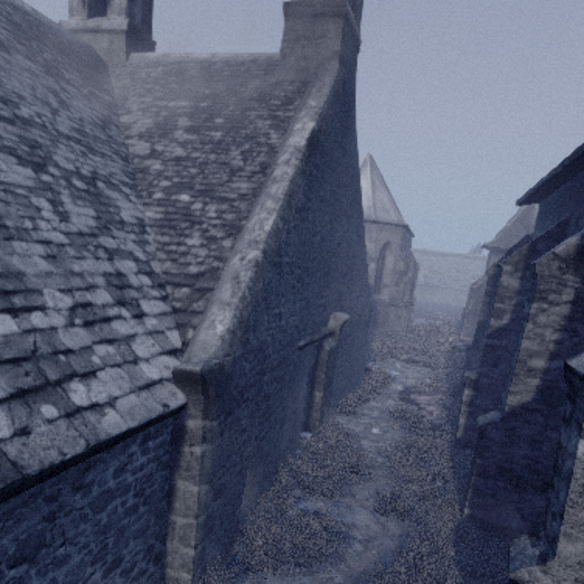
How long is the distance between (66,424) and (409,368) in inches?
836

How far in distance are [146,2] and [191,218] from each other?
342 inches

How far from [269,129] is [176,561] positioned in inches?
304

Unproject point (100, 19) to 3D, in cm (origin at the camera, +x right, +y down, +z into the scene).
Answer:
(-481, -668, 1371)

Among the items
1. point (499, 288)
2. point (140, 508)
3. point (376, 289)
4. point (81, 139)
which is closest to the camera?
point (140, 508)

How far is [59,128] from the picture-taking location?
8.26 meters

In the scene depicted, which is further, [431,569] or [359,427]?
[359,427]

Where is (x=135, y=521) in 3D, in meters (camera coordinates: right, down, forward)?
(-1.73, 2.55, 5.21)

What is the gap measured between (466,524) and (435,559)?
4.85 feet

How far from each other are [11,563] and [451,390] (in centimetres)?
1668

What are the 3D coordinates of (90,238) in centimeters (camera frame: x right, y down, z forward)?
(-259, -64, 660)

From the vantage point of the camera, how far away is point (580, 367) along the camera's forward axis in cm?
416

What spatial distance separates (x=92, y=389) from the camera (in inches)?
181

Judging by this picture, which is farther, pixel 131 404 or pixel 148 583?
pixel 148 583

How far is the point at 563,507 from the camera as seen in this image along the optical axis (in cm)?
404

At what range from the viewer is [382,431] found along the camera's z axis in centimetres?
1392

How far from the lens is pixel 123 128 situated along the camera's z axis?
35.4ft

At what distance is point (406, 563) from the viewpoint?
674cm

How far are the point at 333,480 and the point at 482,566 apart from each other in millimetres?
3460

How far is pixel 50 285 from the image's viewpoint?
5.25 m

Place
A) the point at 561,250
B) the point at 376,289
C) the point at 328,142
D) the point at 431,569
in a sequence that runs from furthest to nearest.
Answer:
the point at 376,289, the point at 328,142, the point at 561,250, the point at 431,569

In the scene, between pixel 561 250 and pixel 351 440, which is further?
pixel 351 440

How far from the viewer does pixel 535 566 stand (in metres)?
4.05
